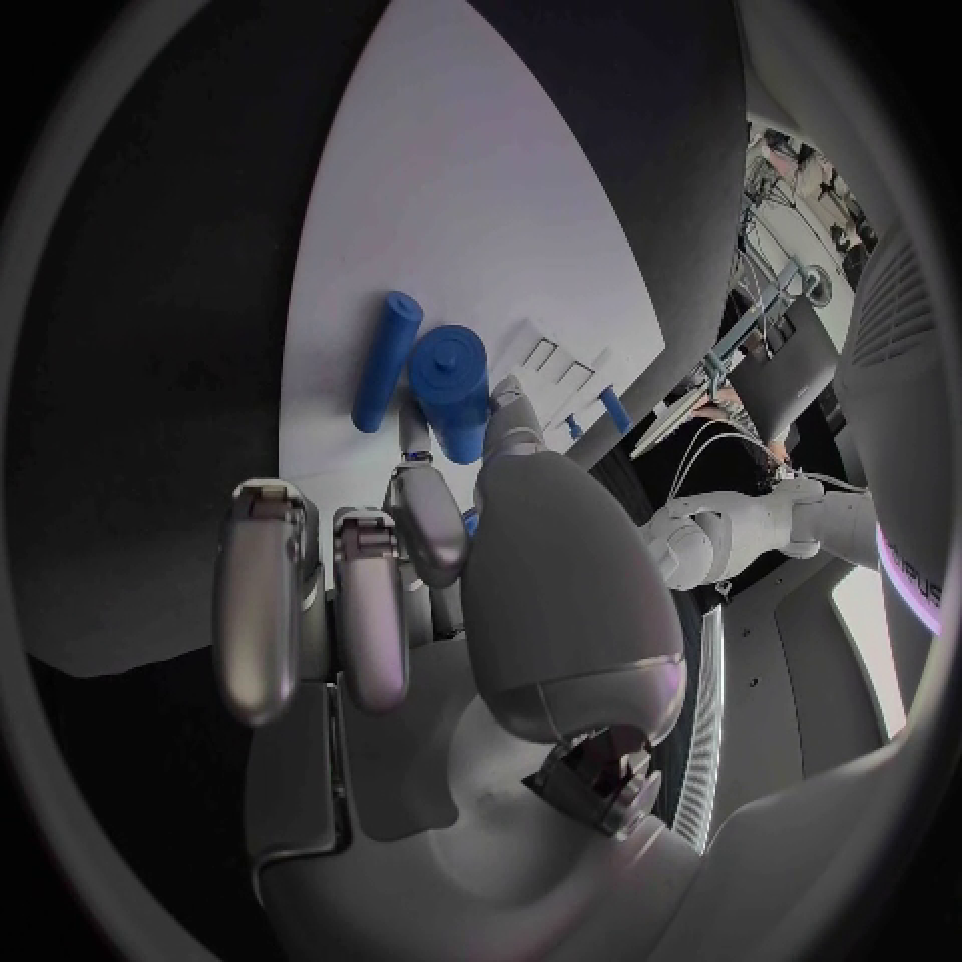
- Tell me the distance from the viewpoint to the blue rod. (in mm) Leave out the unit.
= 87
- How long is the blue rod at its longest point? (in mm) Leave out the unit.
= 47
- What's the camera's distance to the blue cylinder? (in mm) Leave out the unit.
= 102
